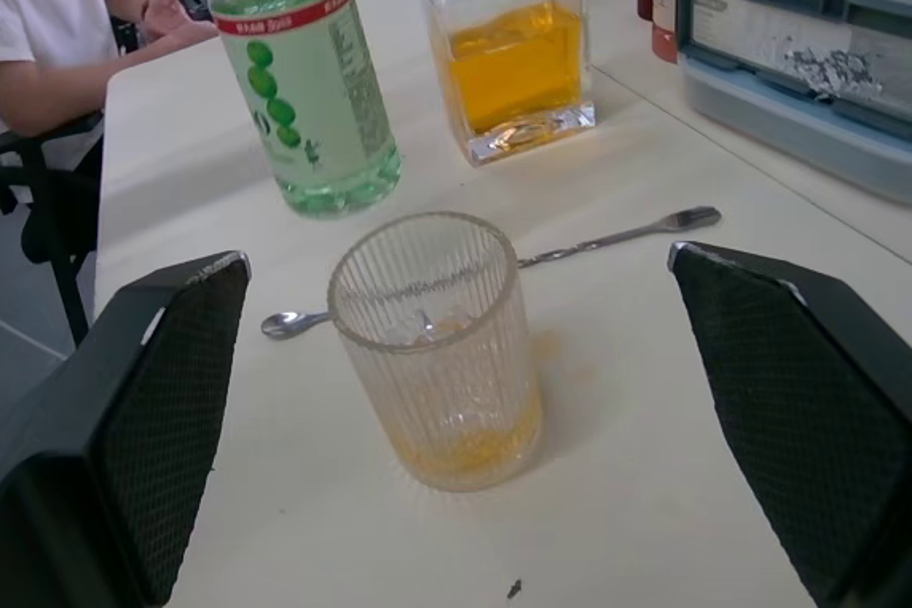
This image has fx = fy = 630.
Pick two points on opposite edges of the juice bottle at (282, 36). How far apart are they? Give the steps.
True size ≈ 7.3 cm
Endpoints: (230, 58), (356, 7)
Size in the image = √((356 − 230)² + (58 − 7)²) = 136 px
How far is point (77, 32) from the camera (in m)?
1.010
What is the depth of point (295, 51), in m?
0.325
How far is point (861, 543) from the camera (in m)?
0.063
